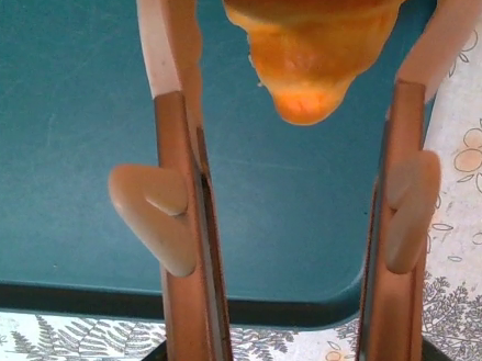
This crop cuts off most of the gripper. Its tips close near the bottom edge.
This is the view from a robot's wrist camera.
how much sideways and how much vertical for the gripper to target the teal tray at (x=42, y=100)
Roughly is fine. 10 centimeters left and 4 centimeters up
How far forward must the end effector still travel before its fingertips draw even with the teal tray? Roughly is fine. 10 centimeters
